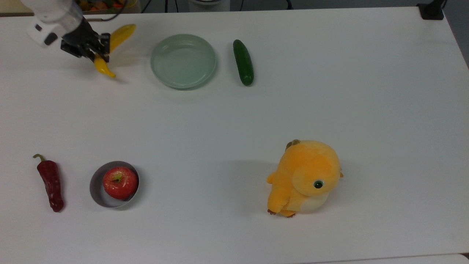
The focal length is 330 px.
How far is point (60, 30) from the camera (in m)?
0.738
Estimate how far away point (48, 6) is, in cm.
68.0
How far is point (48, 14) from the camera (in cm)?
70.0
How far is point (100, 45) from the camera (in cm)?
89.3
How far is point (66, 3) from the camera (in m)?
0.710
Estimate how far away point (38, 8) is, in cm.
68.0
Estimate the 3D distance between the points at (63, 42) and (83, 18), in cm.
11.2
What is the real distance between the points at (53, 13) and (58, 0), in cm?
3.2
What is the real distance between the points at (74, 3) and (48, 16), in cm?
6.8
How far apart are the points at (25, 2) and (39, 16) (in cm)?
4.6
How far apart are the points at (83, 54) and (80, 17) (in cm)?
15.3
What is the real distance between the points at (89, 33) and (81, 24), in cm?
3.6
